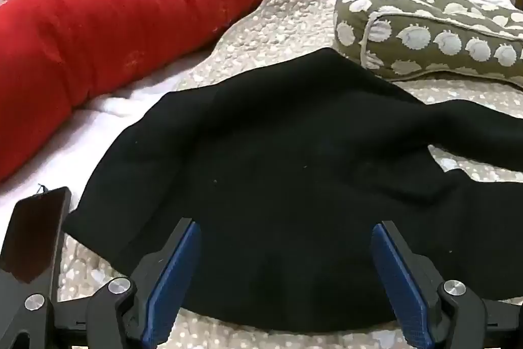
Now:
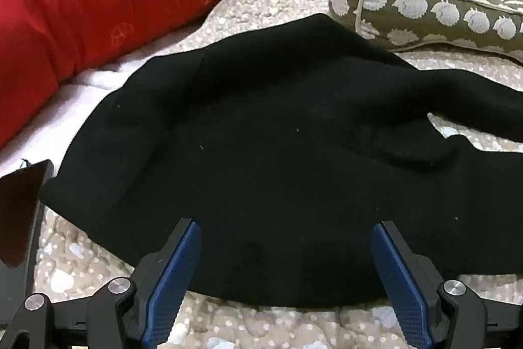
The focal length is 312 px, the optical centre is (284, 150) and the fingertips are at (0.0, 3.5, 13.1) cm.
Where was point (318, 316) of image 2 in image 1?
[323, 339]
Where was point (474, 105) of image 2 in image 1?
[473, 136]
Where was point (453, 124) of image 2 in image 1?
[453, 155]
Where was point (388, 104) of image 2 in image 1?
[390, 138]
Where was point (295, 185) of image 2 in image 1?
[302, 219]
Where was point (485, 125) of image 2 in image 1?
[483, 155]
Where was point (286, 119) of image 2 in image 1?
[294, 155]
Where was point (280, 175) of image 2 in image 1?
[289, 209]
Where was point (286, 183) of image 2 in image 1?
[294, 217]
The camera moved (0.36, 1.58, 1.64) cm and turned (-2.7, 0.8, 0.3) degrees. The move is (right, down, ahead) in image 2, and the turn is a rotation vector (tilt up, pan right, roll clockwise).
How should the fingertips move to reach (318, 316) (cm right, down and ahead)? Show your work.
Same point in image 1: (323, 339)
Lens distortion: too large to triangulate
Estimated depth ≈ 15.1 cm
Right of the camera ≈ 1.8 cm
Down from the camera ≈ 8.9 cm
Offset = (right, down, depth) − fingertips = (1.8, 8.9, 15.1) − (0.0, 3.5, 13.1) = (1.8, 5.4, 2.0) cm
Would closing now pinch that exact spot? no
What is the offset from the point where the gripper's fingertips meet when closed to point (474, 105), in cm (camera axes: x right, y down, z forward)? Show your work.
Same point in image 1: (473, 136)
Lens distortion: too large to triangulate
Estimated depth ≈ 25.6 cm
Right of the camera ≈ 18.1 cm
Down from the camera ≈ -4.3 cm
Offset = (right, down, depth) − fingertips = (18.1, -4.3, 25.6) − (0.0, 3.5, 13.1) = (18.1, -7.8, 12.5) cm
Would closing now pinch that exact spot? no
